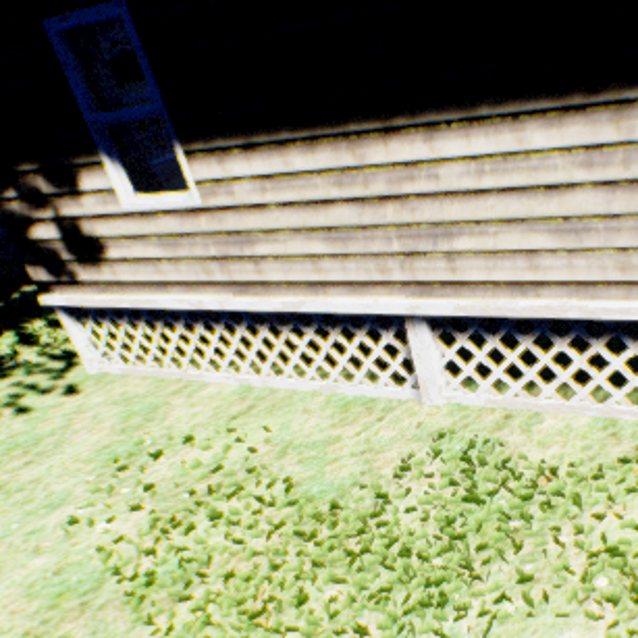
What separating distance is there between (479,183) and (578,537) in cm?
266

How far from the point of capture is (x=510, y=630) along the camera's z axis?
3.54 metres

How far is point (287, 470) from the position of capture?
19.3 feet

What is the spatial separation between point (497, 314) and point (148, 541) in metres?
3.35

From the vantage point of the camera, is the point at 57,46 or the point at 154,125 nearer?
the point at 57,46

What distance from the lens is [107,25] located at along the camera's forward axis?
968 cm

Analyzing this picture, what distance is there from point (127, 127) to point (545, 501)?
7.57 metres

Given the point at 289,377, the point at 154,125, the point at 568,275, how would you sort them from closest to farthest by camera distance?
the point at 568,275 → the point at 289,377 → the point at 154,125

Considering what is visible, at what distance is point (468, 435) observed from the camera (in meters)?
5.59

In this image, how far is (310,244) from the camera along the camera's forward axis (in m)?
6.24

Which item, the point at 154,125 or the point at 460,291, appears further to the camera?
the point at 154,125

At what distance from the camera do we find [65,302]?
8613 mm

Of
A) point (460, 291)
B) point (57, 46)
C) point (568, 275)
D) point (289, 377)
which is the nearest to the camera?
point (568, 275)

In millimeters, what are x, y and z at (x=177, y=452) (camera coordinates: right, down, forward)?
(-1340, 1344, 6741)

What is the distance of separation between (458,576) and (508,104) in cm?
318

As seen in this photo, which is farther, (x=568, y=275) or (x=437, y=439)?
(x=437, y=439)

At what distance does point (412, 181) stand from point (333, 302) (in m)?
1.37

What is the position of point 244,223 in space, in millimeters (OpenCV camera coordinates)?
(-614, -791, 6590)

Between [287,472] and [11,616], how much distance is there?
7.50ft

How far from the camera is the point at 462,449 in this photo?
5.41 meters

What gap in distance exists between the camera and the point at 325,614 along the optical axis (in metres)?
4.13

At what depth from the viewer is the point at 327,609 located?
13.4ft

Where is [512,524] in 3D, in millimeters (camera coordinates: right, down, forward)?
(1337, 1429, 4322)
